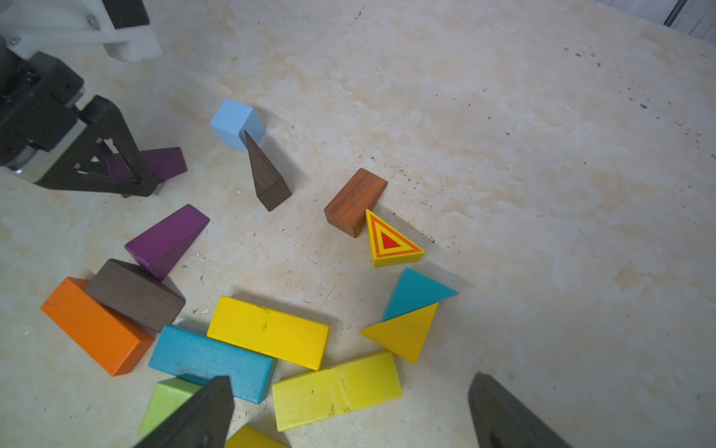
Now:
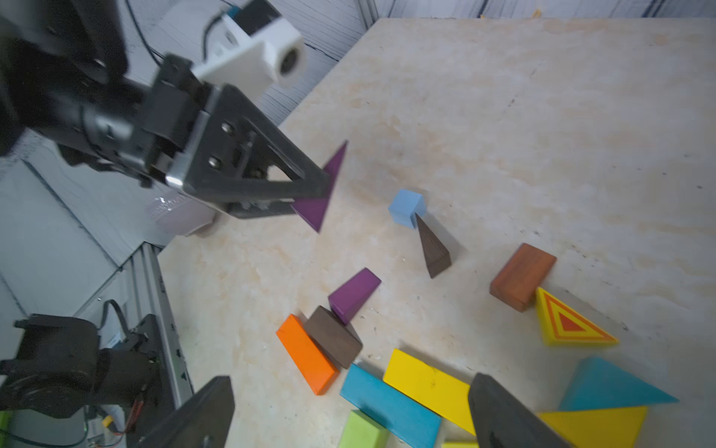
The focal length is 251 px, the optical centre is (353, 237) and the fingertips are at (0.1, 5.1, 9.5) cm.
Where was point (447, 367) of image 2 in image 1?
[283, 305]
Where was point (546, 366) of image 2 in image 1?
[372, 284]
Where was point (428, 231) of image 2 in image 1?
[260, 154]
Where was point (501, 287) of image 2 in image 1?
[334, 213]
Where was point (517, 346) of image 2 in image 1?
[350, 270]
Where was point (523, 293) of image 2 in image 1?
[353, 217]
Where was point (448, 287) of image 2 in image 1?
[287, 220]
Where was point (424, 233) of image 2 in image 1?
[255, 156]
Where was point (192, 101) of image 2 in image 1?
out of view
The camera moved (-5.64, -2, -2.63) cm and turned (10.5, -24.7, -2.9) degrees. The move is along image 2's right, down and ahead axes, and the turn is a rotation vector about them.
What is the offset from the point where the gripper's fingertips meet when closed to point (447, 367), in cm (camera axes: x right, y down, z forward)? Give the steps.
In image 1: (283, 305)
Lens distortion: small
With the camera's turn undone = (283, 305) rotated by (-10.5, 24.7, 2.9) degrees = (388, 354)
Disparity in x = 388 − 447 = -59 px
Pixels from centre = 388 − 353 = 35 px
Depth = (focal length × move right − pixels from centre × move ahead) / disparity = (251 × (-5.64) − 35 × (-2.63)) / (-59) = (-1415.64 − (-92.05)) / (-59) = -1323.59 / (-59) = 22.4 cm
Right of the camera ≈ 8.5 cm
Down from the camera ≈ 10.8 cm
Offset = (right, down, depth) − fingertips = (8.5, 10.8, 22.4) − (0.1, 5.1, 9.5) = (8.4, 5.7, 12.9) cm
Between the fingers? no
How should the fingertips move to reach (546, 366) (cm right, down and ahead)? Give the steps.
In image 1: (372, 284)
Lens distortion: small
With the camera's turn undone = (372, 284) rotated by (-10.5, 24.7, 2.9) degrees = (493, 350)
Disparity in x = 493 − 546 = -53 px
Pixels from centre = 493 − 353 = 140 px
Depth = (focal length × move right − pixels from centre × move ahead) / disparity = (251 × (-5.64) − 140 × (-2.63)) / (-53) = (-1415.64 − (-368.2)) / (-53) = -1047.44 / (-53) = 19.8 cm
Right of the camera ≈ 15.3 cm
Down from the camera ≈ 9.4 cm
Offset = (right, down, depth) − fingertips = (15.3, 9.4, 19.8) − (0.1, 5.1, 9.5) = (15.2, 4.3, 10.3) cm
Between the fingers? no
